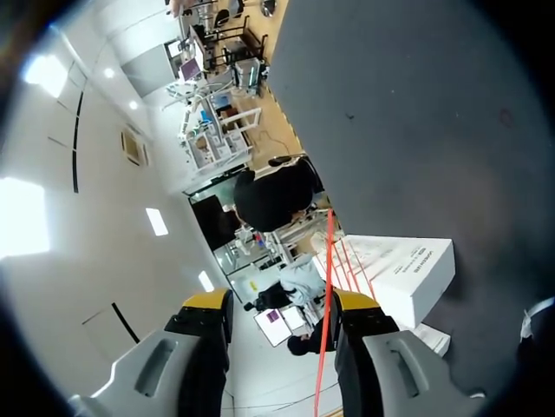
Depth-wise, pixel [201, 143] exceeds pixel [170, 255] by 3.1 feet.
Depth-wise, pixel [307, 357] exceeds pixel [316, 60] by 7.1 feet.
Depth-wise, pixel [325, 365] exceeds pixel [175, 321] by 6.5 feet.
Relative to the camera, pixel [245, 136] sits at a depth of 14.1 feet.
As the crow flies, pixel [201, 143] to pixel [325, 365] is 17.3 feet.
